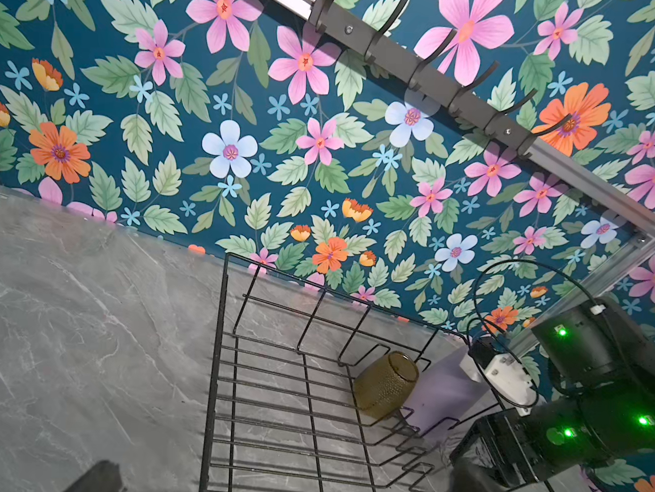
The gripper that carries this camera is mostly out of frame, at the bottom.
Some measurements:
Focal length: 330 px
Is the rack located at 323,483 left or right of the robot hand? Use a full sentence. To line up with the rack located at 323,483, the gripper must shift right.
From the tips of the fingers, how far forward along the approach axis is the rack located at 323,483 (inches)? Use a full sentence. The remaining forward travel before the fingers are even with the rack located at 323,483 is 8.3 inches.
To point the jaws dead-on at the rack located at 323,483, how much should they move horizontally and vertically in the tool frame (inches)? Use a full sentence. Aligning the claw with the rack located at 323,483 in gripper coordinates takes 2.0 inches to the right and 12.0 inches down.
